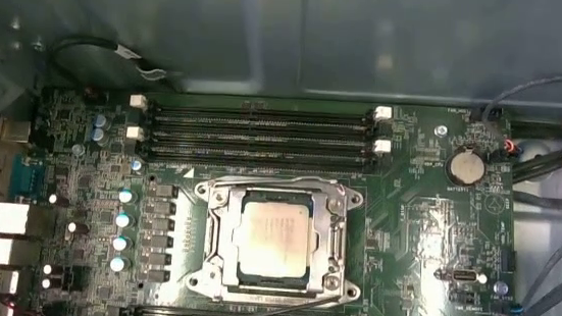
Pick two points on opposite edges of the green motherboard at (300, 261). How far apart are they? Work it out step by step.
Real size ≈ 26.7 cm
Edge pixels: (64, 266), (512, 258)
Size in pixels = √((512 - 64)² + (266 - 258)²) = 448 px
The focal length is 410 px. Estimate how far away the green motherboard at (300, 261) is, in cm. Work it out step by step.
Depth = focal length · real size / size in pixels = 410 · 26.7 / 448 = 24.4 cm
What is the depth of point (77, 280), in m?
0.244
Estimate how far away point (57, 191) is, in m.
0.253
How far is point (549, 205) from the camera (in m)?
0.257
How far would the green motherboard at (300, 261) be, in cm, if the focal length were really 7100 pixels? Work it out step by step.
Depth = focal length · real size / size in pixels = 7100 · 26.7 / 448 = 423.1 cm
